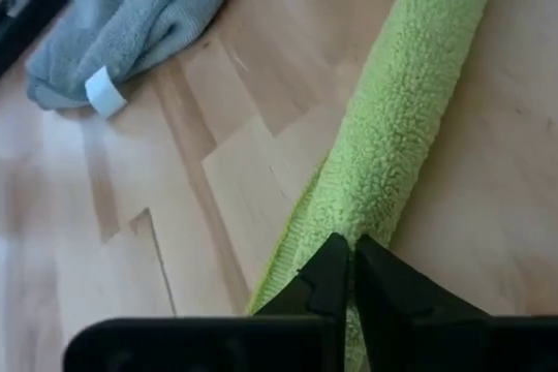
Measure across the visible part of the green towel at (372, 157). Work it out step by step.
Real size: about 3.3 cm
Edges: (336, 140), (417, 180)
Size in pixels = sqrt((417 - 336)^2 + (180 - 140)^2) = 90 px
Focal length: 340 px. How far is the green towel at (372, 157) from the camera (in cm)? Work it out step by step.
Distance = focal length * real size / size in pixels = 340 * 3.3 / 90 = 12.5 cm
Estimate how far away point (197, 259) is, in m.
0.17
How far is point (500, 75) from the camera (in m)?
0.13
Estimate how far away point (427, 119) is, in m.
0.12
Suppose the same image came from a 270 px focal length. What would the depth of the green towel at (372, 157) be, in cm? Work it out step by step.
Distance = focal length * real size / size in pixels = 270 * 3.3 / 90 = 9.9 cm
